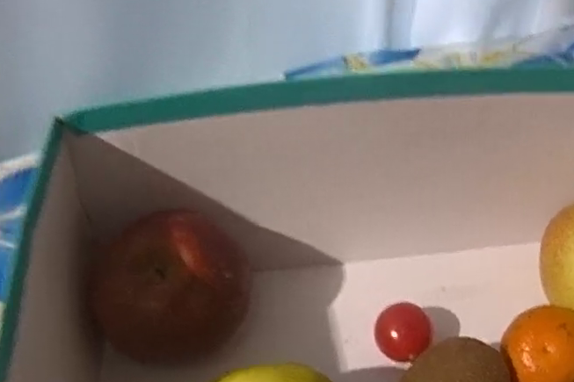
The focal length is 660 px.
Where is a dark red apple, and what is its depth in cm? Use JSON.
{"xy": [170, 285], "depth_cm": 25.6}
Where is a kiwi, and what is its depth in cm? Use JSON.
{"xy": [462, 373], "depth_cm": 23.3}
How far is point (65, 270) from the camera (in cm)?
24.7
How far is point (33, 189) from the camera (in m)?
0.222
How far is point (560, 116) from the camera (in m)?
0.264
